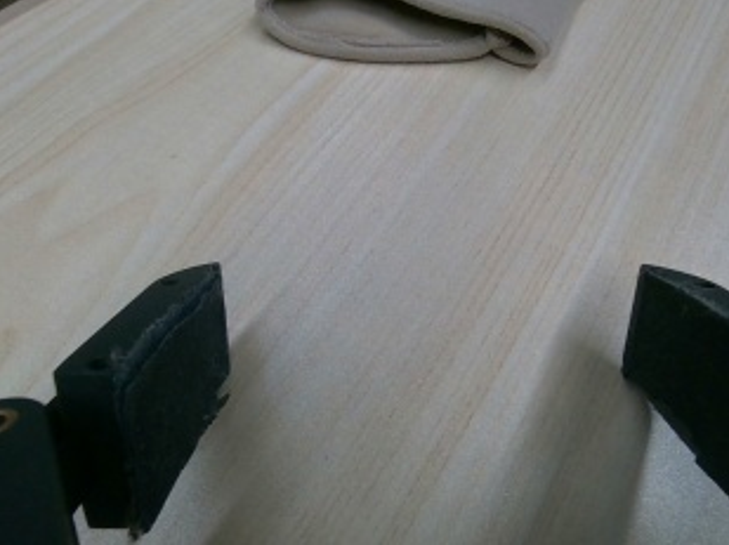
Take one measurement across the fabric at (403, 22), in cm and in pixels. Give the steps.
Physical span ≈ 9.1 cm
Endpoints: (260, 22), (569, 22)
Span in the image = 569 - 260 = 309 px
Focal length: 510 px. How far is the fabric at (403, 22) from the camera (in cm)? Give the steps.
Distance = focal length · physical span / span in the image = 510 · 9.1 / 309 = 15.0 cm
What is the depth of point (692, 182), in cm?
12.6
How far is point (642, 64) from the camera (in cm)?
14.5
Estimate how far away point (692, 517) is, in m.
0.092
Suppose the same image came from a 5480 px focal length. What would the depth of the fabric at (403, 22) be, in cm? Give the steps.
Distance = focal length · physical span / span in the image = 5480 · 9.1 / 309 = 161.4 cm
